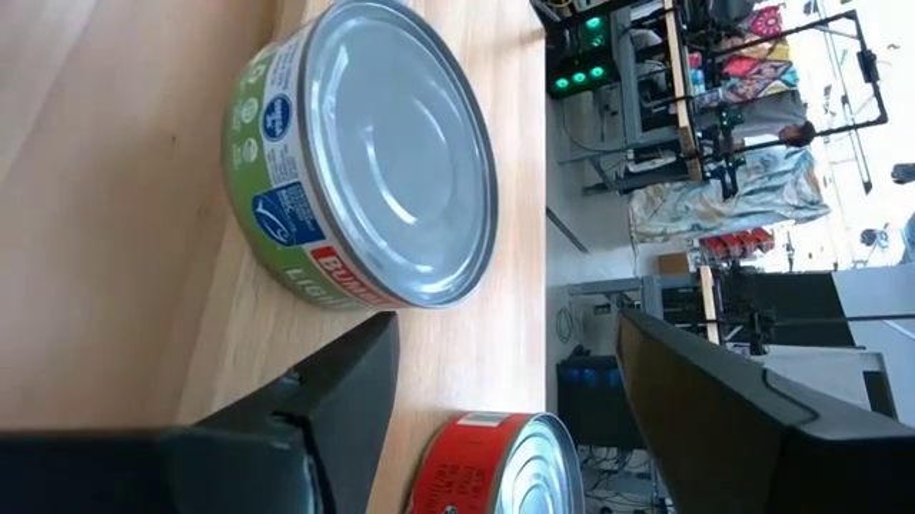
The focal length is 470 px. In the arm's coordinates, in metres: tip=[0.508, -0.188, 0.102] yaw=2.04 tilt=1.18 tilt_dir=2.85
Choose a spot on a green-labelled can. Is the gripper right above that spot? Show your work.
Green-labelled can: at (365, 179)
Going straight down, the gripper lands at: (233, 364)
Gap right in the picture ~ -0.027 m, ignoring height (the point only appears right of the landing spot because of the viewpoint)
Gap up in the picture ~ 0.034 m
Picture right, in the arm's axes = (cos(yaw), sin(yaw)) = (cos(2.04), sin(2.04)) = (-0.452, 0.892)
Picture up, in the arm's axes = (-sin(yaw), cos(yaw)) = (-0.892, -0.452)
Move = gap right * picture right + gap up * picture up = -0.027 * (-0.452, 0.892) + 0.034 * (-0.892, -0.452) = (-0.018, -0.039) m
Target = tip + move = (0.508, -0.188) + (-0.018, -0.039) = (0.490, -0.227) m
Distance to move = sqrt((-0.018)**2 + (-0.039)**2) = 0.043 m
Lined up (within 0.02 m)? 0.043 >= 0.02, so no
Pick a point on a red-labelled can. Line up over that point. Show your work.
Red-labelled can: at (501, 464)
Going straight down, the gripper lands at: (233, 364)
Gap right in the picture ~ 0.044 m
Gap up in the picture ~ -0.031 m
Picture right, in the arm's axes = (cos(yaw), sin(yaw)) = (cos(2.04), sin(2.04)) = (-0.452, 0.892)
Picture up, in the arm's axes = (-sin(yaw), cos(yaw)) = (-0.892, -0.452)
Move = gap right * picture right + gap up * picture up = 0.044 * (-0.452, 0.892) + (-0.031) * (-0.892, -0.452) = (0.008, 0.053) m
Target = tip + move = (0.508, -0.188) + (0.008, 0.053) = (0.516, -0.135) m
Distance to move = sqrt(0.008**2 + 0.053**2) = 0.054 m
Already lined up (within 0.02 m)? 0.054 >= 0.02, so no
